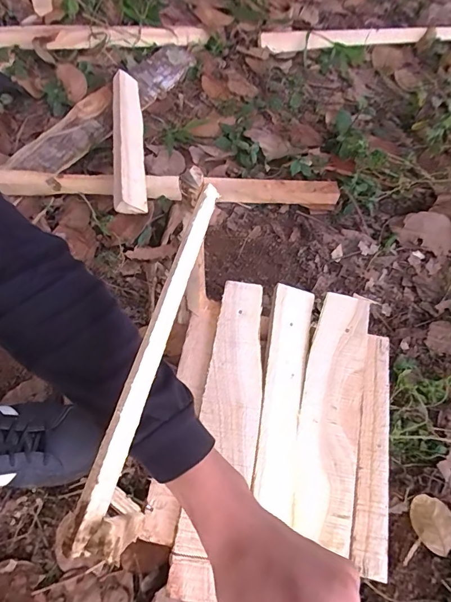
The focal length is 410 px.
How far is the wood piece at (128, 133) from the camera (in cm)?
72.2
